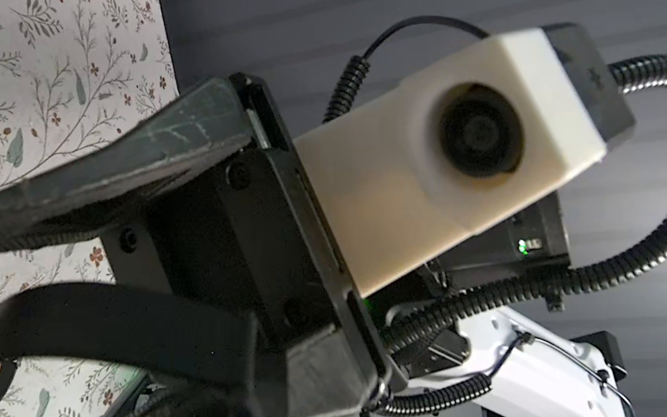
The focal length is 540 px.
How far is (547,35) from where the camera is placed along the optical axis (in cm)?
12.1

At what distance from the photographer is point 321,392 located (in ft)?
0.461

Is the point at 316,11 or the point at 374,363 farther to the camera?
the point at 316,11

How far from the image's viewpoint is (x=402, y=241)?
0.149 meters

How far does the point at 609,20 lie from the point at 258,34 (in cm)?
43.1

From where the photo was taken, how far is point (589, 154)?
0.377ft

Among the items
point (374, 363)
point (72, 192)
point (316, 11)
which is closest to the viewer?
point (72, 192)

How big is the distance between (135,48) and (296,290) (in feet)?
1.846

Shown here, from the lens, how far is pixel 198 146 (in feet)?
0.439

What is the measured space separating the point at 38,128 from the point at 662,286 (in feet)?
2.446

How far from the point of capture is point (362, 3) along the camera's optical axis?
2.317 ft

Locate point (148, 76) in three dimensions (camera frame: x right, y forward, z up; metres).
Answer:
(-0.233, 0.636, 0.155)

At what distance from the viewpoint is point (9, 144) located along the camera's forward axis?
1.337ft

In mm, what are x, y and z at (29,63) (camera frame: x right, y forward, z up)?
(-272, 436, 121)

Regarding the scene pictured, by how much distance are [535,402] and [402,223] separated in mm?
254

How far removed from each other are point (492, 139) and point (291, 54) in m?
0.649

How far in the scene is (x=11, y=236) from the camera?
11.3 centimetres

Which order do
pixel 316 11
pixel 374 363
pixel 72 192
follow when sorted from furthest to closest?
pixel 316 11
pixel 374 363
pixel 72 192

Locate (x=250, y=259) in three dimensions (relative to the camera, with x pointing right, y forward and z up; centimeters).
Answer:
(-2.4, 14.7, -1.3)

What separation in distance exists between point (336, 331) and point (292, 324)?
0.49 inches

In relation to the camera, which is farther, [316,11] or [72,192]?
[316,11]

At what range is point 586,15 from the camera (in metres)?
0.676
